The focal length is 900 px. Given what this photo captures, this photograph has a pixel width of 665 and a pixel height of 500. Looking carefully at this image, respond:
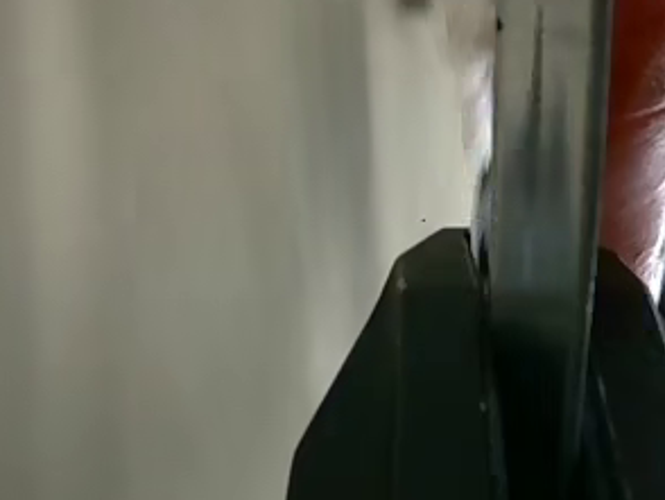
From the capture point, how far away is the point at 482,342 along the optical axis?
0.066m

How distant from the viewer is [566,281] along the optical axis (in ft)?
0.203

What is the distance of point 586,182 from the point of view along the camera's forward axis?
5.9cm

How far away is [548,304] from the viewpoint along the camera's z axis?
63mm

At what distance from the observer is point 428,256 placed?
79 millimetres
